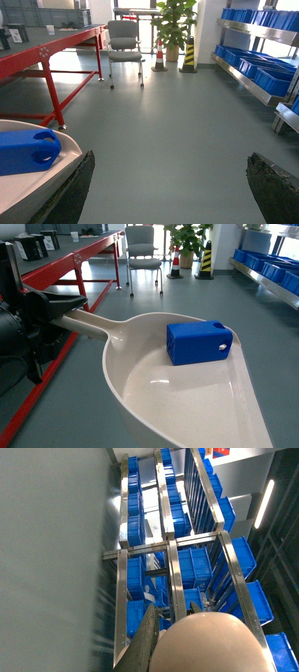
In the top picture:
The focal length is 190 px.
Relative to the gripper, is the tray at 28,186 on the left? yes
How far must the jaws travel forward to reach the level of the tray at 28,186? 82 millimeters
